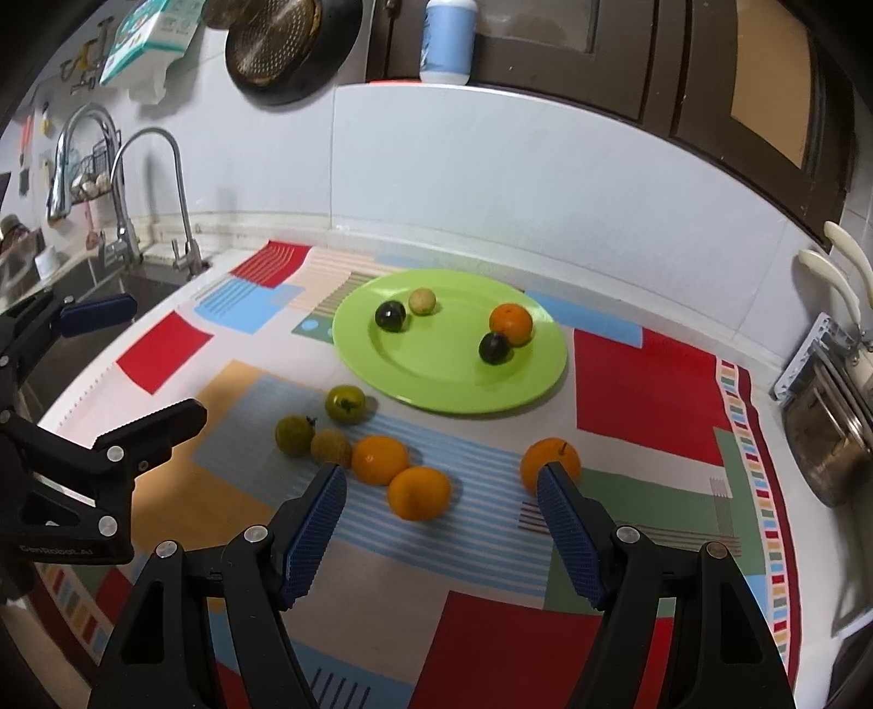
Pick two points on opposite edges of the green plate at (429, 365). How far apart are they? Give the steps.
Real span ≈ 21.3 cm
Opposite edges: (333, 324), (566, 359)
Apparent span = √((566 − 333)² + (359 − 324)²) = 236 px
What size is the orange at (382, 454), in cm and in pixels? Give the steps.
Real span ≈ 3.3 cm
Opposite edges: (357, 475), (399, 441)
Apparent span = √((399 − 357)² + (475 − 441)²) = 54 px
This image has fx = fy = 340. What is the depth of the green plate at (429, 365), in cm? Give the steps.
Depth = focal length × real span ÷ apparent span = 340 × 21.3 ÷ 236 = 30.7 cm
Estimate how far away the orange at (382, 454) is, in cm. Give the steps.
Depth = focal length × real span ÷ apparent span = 340 × 3.3 ÷ 54 = 20.8 cm
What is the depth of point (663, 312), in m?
0.35
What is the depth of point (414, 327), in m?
0.32
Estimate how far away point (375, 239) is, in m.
0.40
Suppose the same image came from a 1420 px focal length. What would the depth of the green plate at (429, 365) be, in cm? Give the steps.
Depth = focal length × real span ÷ apparent span = 1420 × 21.3 ÷ 236 = 128.2 cm
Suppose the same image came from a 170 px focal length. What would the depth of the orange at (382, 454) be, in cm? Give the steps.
Depth = focal length × real span ÷ apparent span = 170 × 3.3 ÷ 54 = 10.4 cm
